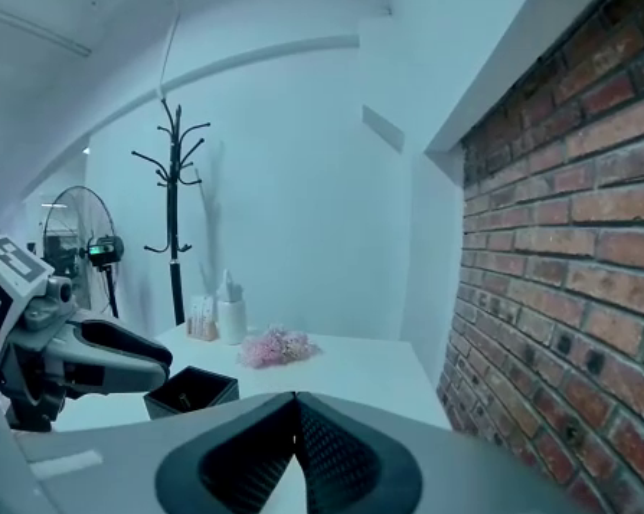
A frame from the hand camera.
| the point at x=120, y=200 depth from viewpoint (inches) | 44.6 |
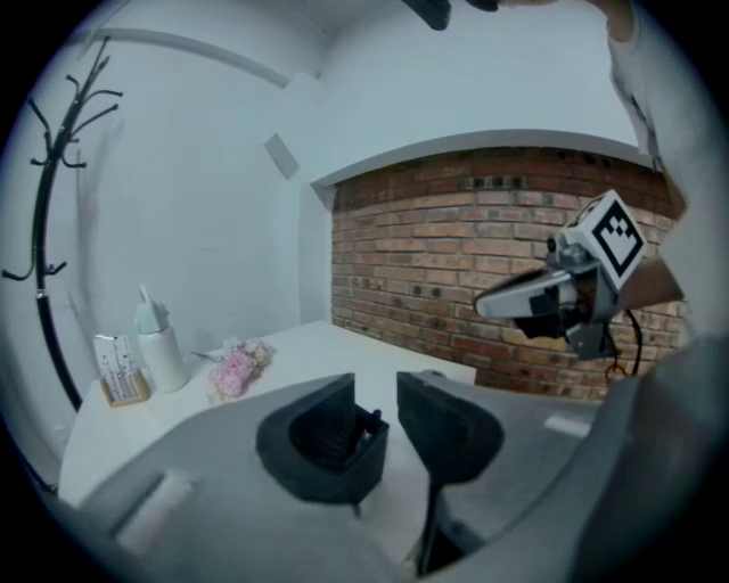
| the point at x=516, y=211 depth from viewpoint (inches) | 16.4 |
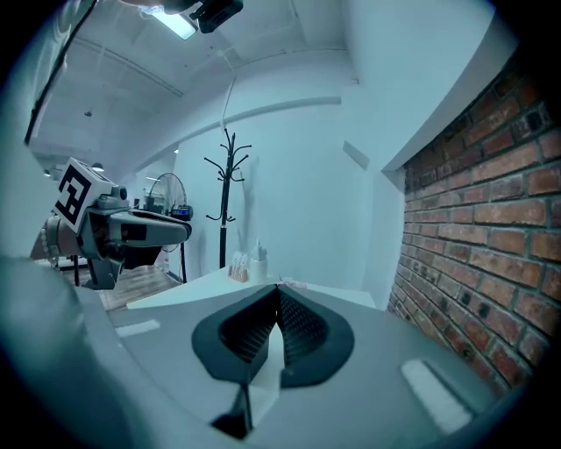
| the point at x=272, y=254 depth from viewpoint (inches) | 40.0 |
